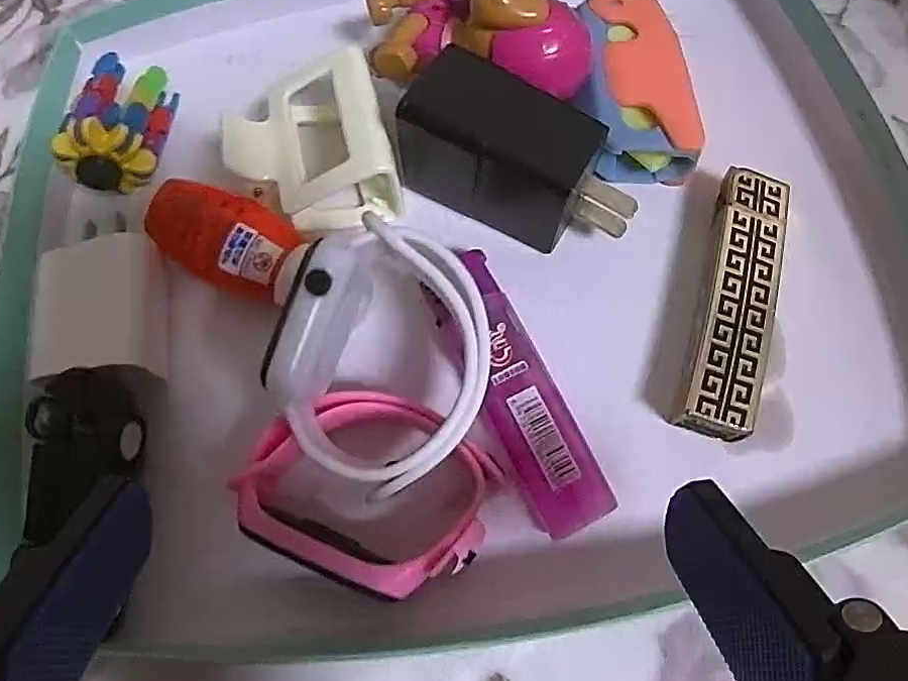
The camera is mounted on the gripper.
1. Need to know how long the black plug seen at (x=500, y=151) is before moving on. Give it in m. Digits only.
0.068
2. hey which is further back, the magenta highlighter seen at (x=568, y=493) or the flower toy seen at (x=108, y=142)
flower toy
3. How far is the black plug seen at (x=500, y=151) from where the picture was taken? Give it in m. Digits only.
0.149
